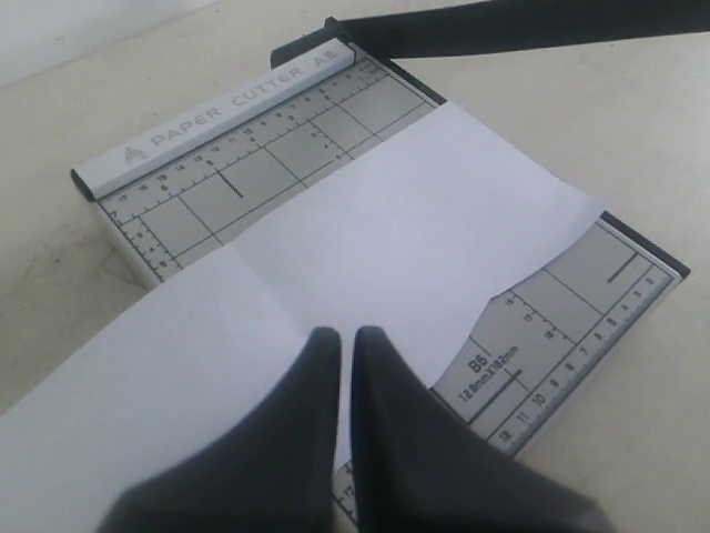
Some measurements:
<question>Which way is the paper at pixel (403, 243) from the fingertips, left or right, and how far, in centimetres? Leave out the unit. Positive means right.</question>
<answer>+2.7</answer>
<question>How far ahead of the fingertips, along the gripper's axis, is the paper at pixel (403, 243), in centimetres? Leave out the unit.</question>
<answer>12.2</answer>
